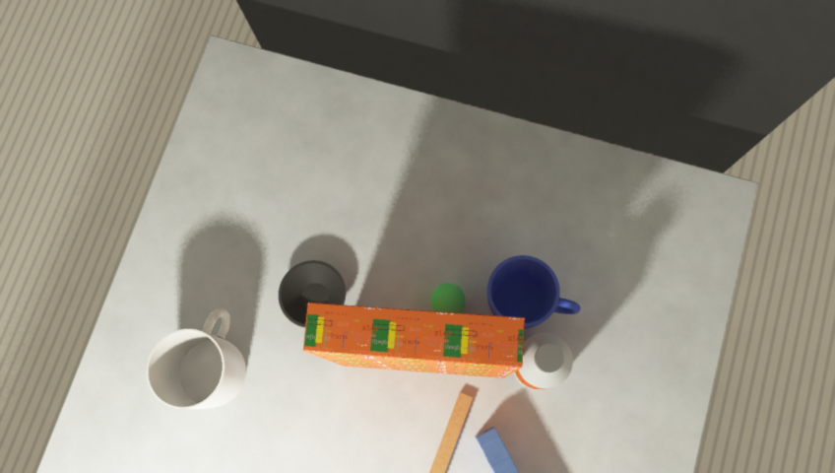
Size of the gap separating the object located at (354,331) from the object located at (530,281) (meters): 0.01
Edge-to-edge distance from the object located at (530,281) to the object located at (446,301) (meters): 0.03
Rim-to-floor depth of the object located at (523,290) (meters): 0.08
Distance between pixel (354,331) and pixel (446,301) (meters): 0.24
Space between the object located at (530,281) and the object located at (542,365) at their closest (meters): 0.01
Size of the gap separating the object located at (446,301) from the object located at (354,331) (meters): 0.02
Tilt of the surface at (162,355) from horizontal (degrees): 90
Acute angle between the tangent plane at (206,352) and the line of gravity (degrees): 90
